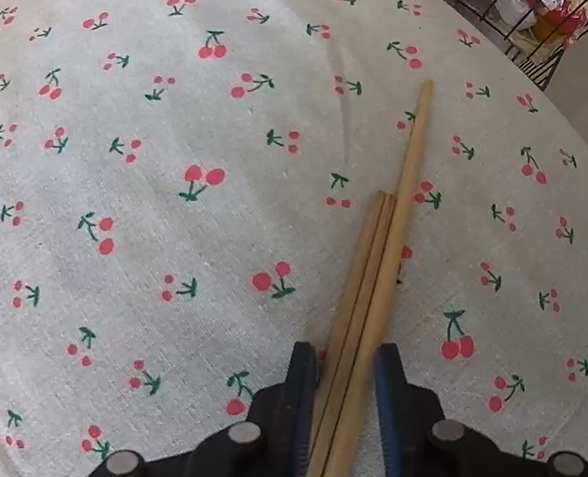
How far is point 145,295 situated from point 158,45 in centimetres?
10.8

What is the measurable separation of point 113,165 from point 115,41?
6.7 cm

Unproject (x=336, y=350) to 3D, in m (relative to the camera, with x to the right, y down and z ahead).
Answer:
(0.013, 0.037, 0.127)

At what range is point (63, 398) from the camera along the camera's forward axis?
112mm

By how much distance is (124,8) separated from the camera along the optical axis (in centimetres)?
16.1

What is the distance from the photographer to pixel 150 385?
11.8 centimetres

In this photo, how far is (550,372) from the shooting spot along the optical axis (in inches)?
4.99

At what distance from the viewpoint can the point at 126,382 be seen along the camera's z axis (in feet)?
0.385

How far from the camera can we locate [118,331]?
0.400ft

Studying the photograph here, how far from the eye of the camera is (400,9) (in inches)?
6.89

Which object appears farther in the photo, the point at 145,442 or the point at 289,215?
the point at 289,215

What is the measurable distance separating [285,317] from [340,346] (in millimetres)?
20

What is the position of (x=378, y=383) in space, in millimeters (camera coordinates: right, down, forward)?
(23, 41, 105)

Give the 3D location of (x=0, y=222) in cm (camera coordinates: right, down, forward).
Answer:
(-11.7, -0.8, 12.6)

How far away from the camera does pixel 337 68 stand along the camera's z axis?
16.1cm

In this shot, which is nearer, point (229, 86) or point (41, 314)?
point (41, 314)

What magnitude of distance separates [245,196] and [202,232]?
0.019m

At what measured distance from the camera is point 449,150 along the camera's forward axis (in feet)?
0.505

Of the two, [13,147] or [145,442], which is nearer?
[145,442]

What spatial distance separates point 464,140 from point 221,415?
5.64 inches

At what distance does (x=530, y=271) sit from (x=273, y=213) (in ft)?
0.341
